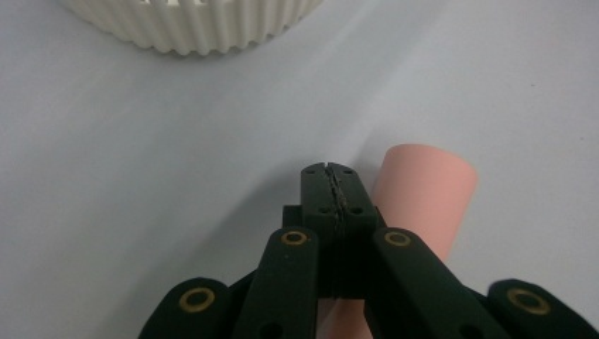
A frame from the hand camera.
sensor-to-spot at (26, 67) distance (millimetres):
112
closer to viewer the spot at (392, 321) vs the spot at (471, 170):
spot at (392, 321)
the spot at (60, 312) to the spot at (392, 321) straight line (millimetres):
102
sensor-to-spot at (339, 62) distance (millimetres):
130
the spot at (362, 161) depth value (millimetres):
121
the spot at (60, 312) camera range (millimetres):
97
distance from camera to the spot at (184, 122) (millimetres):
115
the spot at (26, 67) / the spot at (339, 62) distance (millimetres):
119
